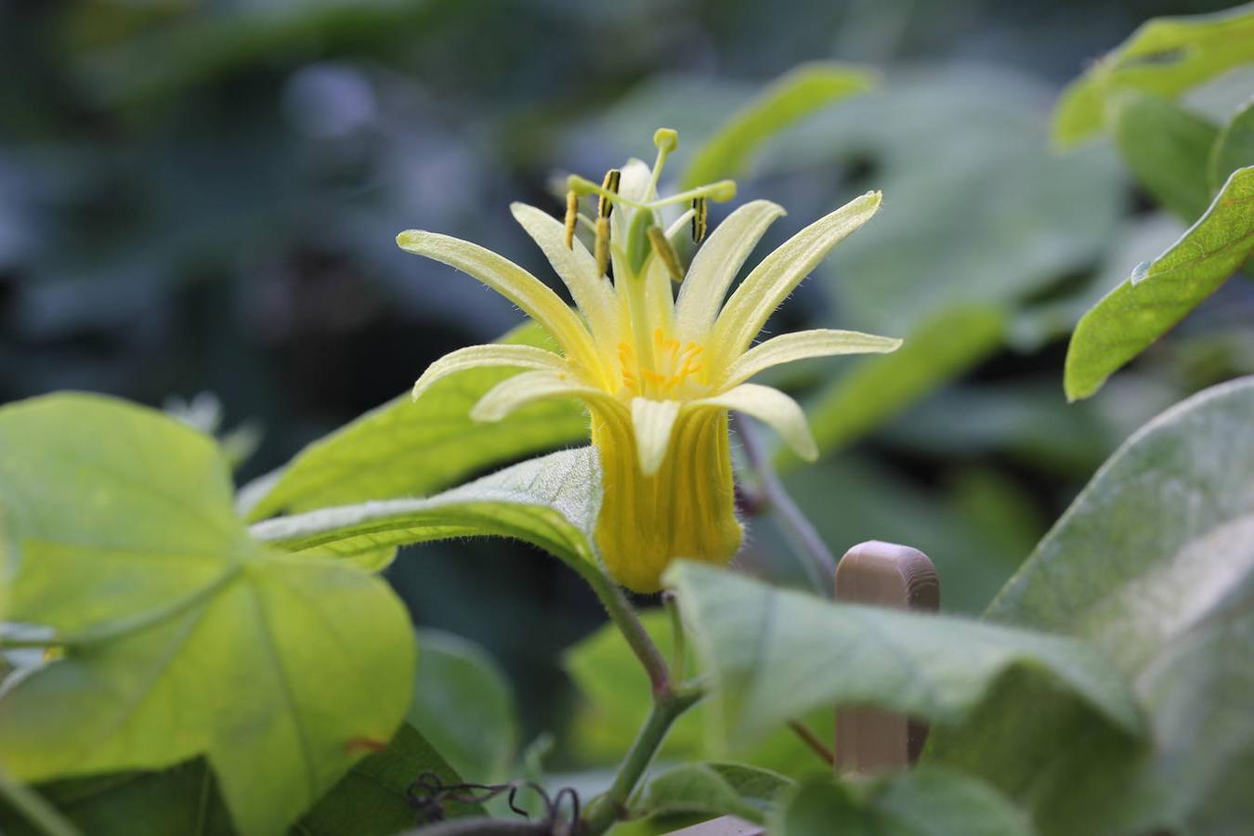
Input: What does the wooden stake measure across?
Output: approx. 0.4 in
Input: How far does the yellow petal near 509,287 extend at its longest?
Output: approx. 1.1 in
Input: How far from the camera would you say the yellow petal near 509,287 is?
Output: approx. 9.4 in
